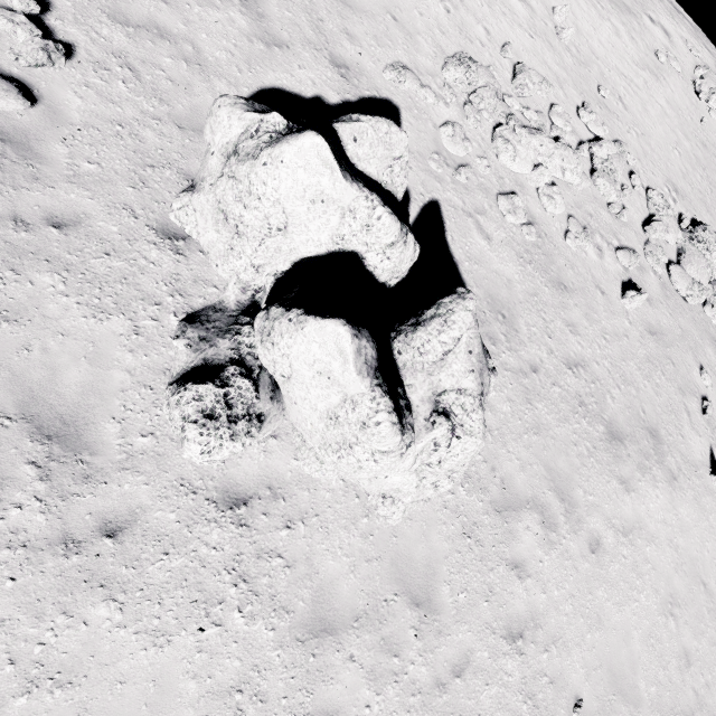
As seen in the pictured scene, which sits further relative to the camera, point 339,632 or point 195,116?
point 195,116

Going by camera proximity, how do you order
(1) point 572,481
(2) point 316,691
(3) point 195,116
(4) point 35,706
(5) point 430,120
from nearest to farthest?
(4) point 35,706 < (2) point 316,691 < (3) point 195,116 < (1) point 572,481 < (5) point 430,120

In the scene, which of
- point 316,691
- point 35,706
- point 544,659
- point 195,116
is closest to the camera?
point 35,706

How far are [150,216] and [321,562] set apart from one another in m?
5.88

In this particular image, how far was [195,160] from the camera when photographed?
613 centimetres

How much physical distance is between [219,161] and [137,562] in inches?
218

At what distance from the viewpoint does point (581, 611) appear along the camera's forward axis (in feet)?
24.5

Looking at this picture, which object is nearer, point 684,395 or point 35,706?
point 35,706

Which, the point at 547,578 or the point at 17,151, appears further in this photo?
the point at 547,578

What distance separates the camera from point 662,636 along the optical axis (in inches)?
332

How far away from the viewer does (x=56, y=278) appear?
4773mm

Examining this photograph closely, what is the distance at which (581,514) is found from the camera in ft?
26.7

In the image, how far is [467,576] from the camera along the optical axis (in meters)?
6.45

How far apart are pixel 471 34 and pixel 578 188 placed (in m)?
5.85

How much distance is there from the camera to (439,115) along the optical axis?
9.39 metres

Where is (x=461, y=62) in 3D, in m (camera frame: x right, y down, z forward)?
(2.89, -8.27, 10.01)

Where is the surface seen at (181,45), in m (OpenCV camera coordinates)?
(-3.28, -5.81, 6.66)

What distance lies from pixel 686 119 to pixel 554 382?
16827mm

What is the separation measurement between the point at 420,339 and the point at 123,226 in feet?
15.4

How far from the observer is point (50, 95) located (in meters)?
5.36

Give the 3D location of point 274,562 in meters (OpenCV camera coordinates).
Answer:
(-1.17, 2.88, 5.05)

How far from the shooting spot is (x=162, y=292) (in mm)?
5320

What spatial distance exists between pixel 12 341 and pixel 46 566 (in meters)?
2.67
